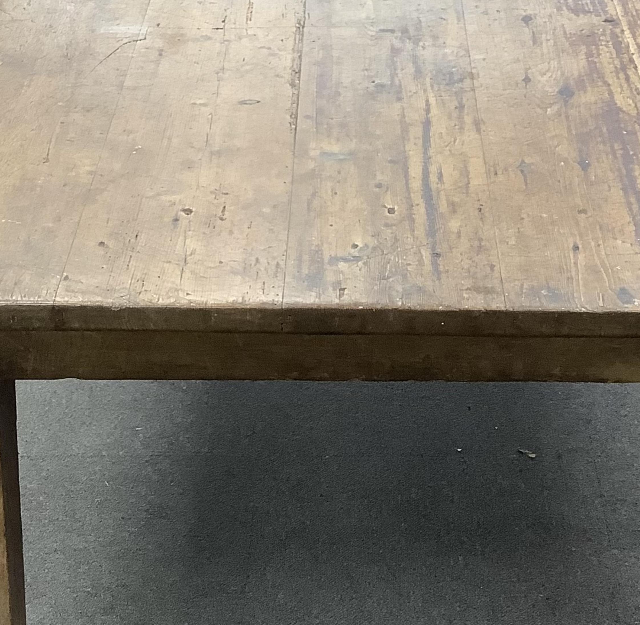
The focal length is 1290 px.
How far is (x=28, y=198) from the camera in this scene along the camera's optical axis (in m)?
1.10

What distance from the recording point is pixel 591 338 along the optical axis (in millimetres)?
1012

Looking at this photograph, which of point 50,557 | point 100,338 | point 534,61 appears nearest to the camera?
point 100,338

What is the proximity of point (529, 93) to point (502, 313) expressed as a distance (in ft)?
1.18

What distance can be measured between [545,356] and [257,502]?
0.69 m

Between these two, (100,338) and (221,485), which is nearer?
(100,338)

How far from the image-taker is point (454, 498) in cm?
163

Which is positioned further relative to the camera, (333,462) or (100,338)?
(333,462)

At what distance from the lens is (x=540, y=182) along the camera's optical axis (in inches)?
43.5

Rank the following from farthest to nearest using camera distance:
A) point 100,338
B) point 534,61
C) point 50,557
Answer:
point 50,557
point 534,61
point 100,338

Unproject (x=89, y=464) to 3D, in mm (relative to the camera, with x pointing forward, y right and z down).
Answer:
(1706, -298, 197)

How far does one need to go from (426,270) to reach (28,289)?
30 centimetres

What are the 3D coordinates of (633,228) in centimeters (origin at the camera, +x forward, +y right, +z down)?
(104, 26, -7)

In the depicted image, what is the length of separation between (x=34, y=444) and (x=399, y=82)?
0.77 m

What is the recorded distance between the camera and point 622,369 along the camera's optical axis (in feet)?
3.37

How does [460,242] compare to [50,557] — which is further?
[50,557]

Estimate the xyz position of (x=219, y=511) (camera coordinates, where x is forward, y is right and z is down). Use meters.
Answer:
(1.62, -0.12, 0.25)

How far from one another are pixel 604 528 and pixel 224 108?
729mm

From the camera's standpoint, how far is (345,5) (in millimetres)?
1426

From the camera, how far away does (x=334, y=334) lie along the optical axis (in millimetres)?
1004

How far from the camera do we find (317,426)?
69.1 inches

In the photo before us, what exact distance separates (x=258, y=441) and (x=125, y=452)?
0.57 ft

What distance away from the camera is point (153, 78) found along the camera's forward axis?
1.27 meters
